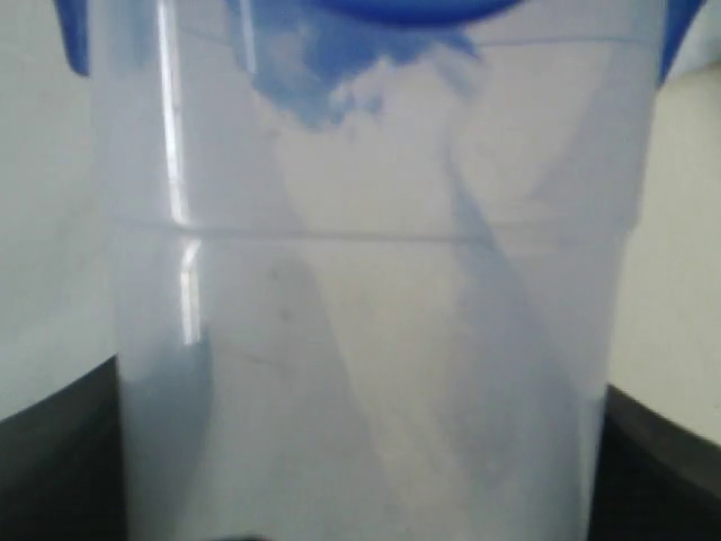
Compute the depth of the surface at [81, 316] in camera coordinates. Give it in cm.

approximately 38.5 centimetres

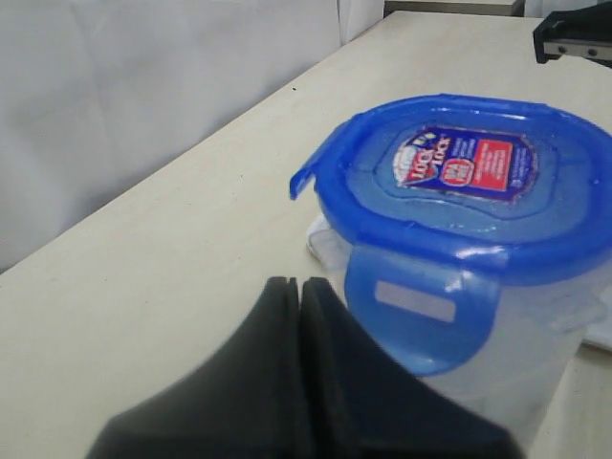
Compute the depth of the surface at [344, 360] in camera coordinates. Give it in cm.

approximately 7.6 centimetres

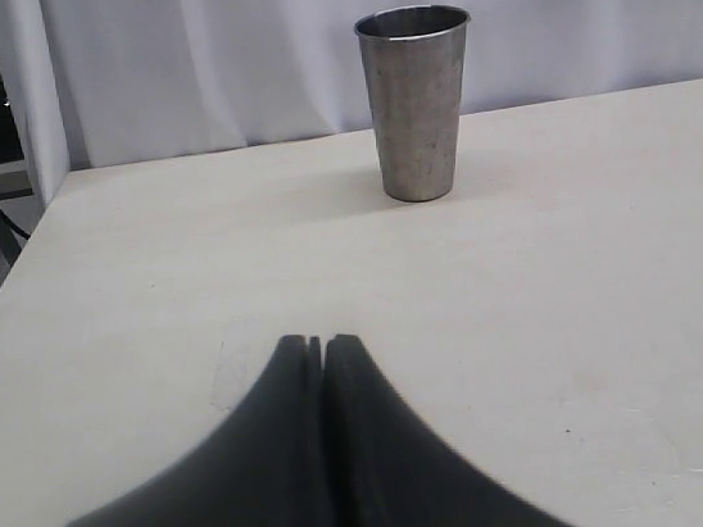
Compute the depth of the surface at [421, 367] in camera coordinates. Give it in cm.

approximately 37.9 centimetres

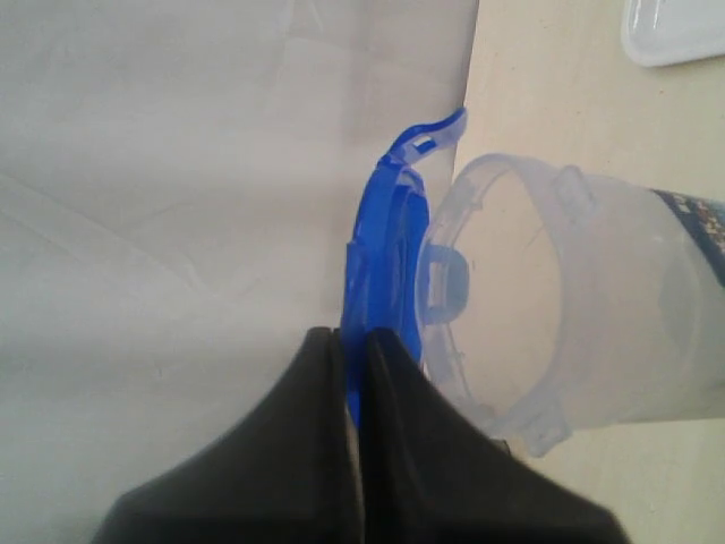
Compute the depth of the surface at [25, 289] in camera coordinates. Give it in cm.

approximately 46.0 centimetres

